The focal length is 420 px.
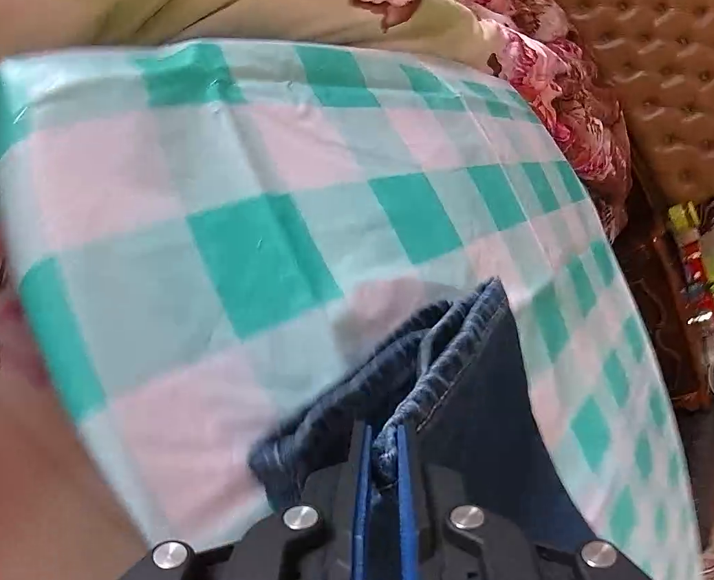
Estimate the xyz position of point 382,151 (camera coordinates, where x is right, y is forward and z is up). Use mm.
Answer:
(15, 258, 88)

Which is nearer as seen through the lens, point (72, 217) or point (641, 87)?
point (72, 217)

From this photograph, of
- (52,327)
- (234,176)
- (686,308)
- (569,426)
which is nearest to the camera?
(52,327)

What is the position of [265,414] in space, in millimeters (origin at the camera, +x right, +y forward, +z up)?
(-36, 155, -47)

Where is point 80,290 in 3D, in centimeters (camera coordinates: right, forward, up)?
(-9.8, 12.6, 0.2)

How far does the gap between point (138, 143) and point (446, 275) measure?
0.601 feet

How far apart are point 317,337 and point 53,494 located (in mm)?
188

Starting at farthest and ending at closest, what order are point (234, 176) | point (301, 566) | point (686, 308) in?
point (686, 308), point (234, 176), point (301, 566)

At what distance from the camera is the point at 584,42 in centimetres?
107.2

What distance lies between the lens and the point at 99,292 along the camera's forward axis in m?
0.13

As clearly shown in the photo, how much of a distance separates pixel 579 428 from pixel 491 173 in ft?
0.76

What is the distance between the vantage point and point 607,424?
348 mm

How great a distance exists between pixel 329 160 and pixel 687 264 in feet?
4.25

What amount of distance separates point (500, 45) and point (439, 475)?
0.60 metres

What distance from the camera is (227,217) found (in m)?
0.17

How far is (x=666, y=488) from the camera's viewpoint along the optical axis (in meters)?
0.42

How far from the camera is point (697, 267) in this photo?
100.0cm

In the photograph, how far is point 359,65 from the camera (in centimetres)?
28.4

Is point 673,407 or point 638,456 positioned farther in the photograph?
point 673,407

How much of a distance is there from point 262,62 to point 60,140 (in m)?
0.13

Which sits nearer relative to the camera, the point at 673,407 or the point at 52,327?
the point at 52,327

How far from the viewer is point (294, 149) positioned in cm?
21.2

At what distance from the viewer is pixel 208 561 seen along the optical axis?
6.6cm
